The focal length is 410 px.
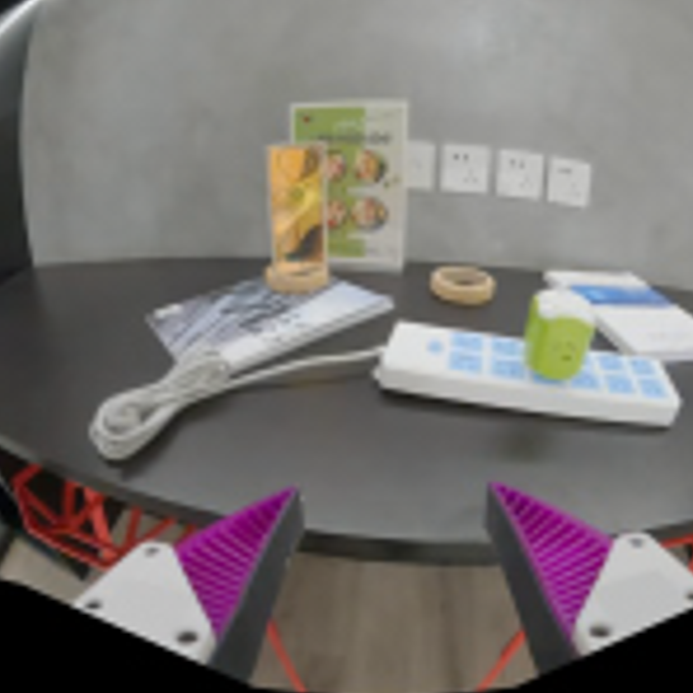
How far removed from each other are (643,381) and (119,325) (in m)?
0.703

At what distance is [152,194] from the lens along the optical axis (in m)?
0.788

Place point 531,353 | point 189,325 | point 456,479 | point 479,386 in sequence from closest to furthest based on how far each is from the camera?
point 456,479
point 531,353
point 479,386
point 189,325

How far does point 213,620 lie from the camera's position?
0.246 feet

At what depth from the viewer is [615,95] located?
0.537 meters

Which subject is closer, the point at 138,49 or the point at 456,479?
the point at 456,479

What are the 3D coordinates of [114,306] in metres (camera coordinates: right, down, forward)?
(-0.404, -0.065, 0.626)

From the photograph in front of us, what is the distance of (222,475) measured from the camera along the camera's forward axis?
31.8 cm

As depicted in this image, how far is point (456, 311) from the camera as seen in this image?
1.904 feet

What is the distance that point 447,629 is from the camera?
40.09 inches

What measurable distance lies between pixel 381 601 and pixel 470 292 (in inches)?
41.66

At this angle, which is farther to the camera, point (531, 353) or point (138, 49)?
point (138, 49)

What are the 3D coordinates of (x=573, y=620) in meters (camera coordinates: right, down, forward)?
(0.048, 0.061, 0.064)

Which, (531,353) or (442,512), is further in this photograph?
(531,353)

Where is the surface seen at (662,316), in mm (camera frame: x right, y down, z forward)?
(505, -45, 513)

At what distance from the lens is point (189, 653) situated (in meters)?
0.059

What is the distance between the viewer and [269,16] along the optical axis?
58.0cm

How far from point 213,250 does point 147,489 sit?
634 mm

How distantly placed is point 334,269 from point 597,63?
0.662m

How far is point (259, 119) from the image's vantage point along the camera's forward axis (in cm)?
68.6

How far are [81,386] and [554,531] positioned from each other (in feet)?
1.656

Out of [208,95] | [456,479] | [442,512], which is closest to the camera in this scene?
[442,512]

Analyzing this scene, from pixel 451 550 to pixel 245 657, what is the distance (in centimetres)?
21.9
